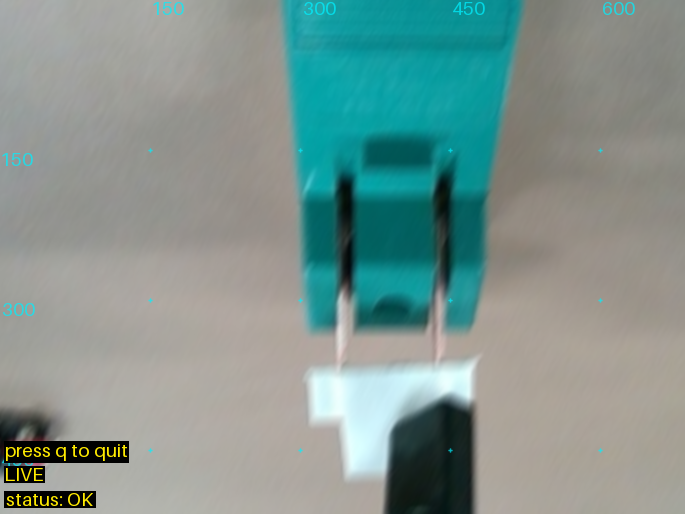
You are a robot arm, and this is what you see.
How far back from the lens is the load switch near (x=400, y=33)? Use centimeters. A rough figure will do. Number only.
13
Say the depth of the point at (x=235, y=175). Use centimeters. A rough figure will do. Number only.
21
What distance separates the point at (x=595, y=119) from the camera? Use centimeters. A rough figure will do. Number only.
19
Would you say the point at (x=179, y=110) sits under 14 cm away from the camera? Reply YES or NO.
NO
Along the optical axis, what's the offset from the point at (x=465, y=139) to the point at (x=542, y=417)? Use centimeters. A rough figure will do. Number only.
18
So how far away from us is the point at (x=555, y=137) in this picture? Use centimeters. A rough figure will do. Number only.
20
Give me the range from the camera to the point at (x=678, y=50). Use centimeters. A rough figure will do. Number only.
17
